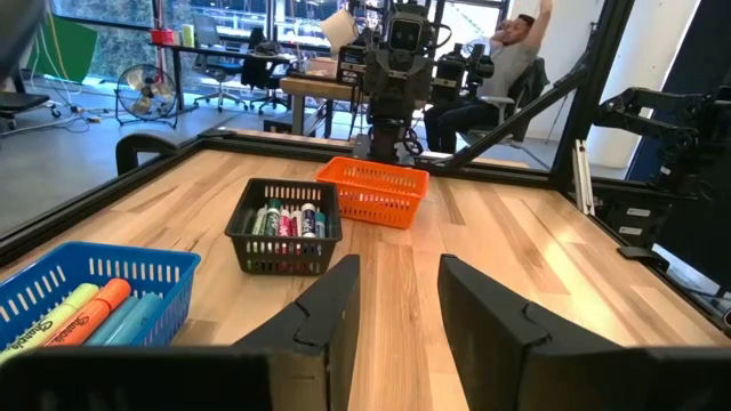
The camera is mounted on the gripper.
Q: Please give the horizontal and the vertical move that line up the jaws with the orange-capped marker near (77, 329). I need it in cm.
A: 20.6 centimetres to the left, 10.5 centimetres down
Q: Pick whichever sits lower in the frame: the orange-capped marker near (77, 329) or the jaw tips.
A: The orange-capped marker near (77, 329)
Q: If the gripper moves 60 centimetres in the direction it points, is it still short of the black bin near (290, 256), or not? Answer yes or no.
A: No
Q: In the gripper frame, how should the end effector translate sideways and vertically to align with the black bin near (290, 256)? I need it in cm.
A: 8.9 centimetres to the left, 11.7 centimetres down
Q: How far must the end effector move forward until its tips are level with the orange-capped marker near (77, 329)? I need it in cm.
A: 10.7 centimetres
